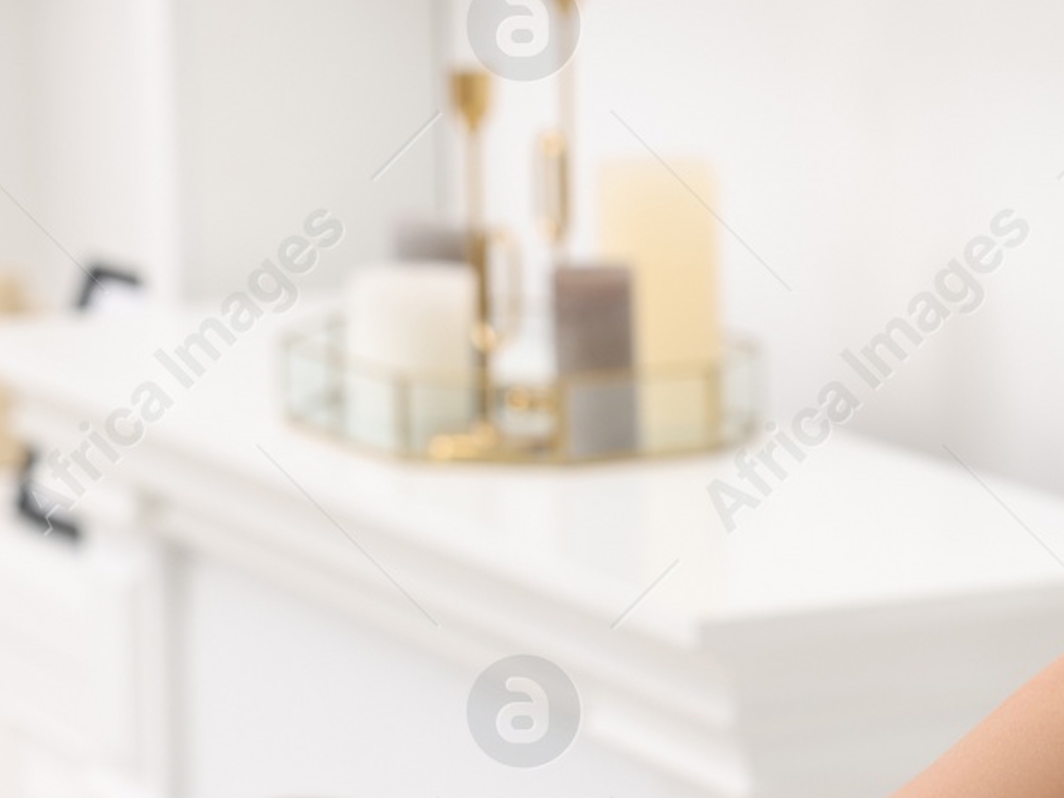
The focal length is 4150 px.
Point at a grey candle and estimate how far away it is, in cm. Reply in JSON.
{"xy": [594, 359], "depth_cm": 270.4}
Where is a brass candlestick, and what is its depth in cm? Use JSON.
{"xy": [477, 232], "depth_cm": 278.3}
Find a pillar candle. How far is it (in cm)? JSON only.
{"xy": [666, 290], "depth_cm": 271.4}
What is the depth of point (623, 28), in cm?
300.2
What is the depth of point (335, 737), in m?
2.810
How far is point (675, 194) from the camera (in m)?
2.701
